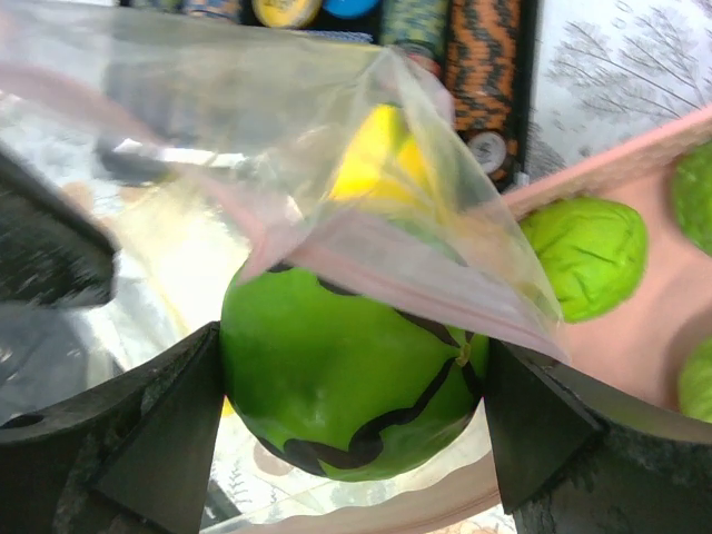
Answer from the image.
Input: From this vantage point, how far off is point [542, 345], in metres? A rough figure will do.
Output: 0.13
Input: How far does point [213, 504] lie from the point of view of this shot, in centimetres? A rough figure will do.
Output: 34
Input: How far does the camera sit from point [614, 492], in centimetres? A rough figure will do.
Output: 7
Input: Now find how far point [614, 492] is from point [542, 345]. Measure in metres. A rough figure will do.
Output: 0.06
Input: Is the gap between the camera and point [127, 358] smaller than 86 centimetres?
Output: yes
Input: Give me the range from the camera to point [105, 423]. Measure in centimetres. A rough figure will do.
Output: 7
